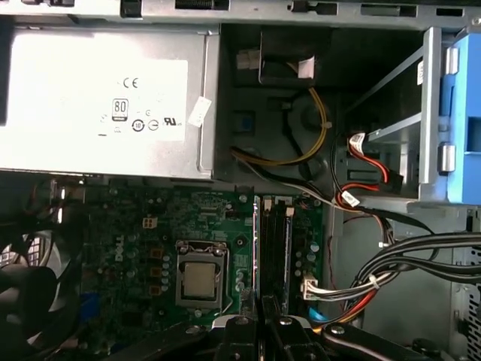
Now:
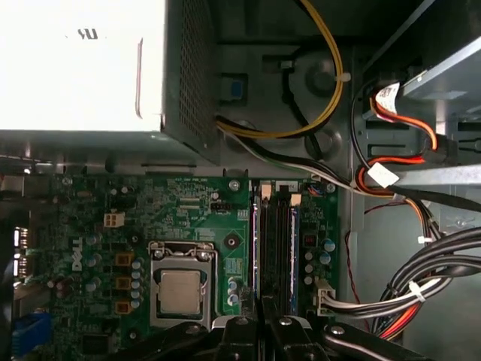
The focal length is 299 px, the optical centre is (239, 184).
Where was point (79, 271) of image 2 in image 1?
[120, 261]
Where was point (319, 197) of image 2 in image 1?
[308, 209]
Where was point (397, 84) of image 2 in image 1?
[363, 133]
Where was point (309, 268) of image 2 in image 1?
[298, 264]
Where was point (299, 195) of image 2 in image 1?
[293, 208]
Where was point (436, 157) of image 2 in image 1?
[385, 188]
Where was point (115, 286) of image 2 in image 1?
[149, 273]
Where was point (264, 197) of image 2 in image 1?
[266, 209]
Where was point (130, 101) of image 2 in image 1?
[194, 161]
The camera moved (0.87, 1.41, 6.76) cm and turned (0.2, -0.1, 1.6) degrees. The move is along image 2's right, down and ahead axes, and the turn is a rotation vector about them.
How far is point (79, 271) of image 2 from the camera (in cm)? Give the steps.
Match in image 1: (120, 261)
Lens distortion: small
Corrected for the turn = (120, 261) rotated by (-0.2, 0.1, -1.6) degrees = (123, 265)
Parallax in x = 123 - 79 = 44 px
Pixels from centre = 123 - 239 = -116 px
Depth = (focal length × move right - pixels from centre × move ahead) / parallax = (299 × 0.87 - (-116) × 6.76) / 44 = (260.13 - (-784.16)) / 44 = 1044.29 / 44 = 23.7 cm
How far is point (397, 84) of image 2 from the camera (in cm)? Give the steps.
Match in image 1: (363, 133)
Lens distortion: small
Corrected for the turn = (363, 133) rotated by (-0.2, 0.1, -1.6) degrees = (362, 131)
Parallax in y = 131 - 84 = 47 px
Pixels from centre = 131 - 184 = -53 px
Depth = (focal length × move down - pixels from centre × move ahead) / parallax = (299 × 1.41 - (-53) × 6.76) / 47 = (421.59 - (-358.28)) / 47 = 779.87 / 47 = 16.6 cm
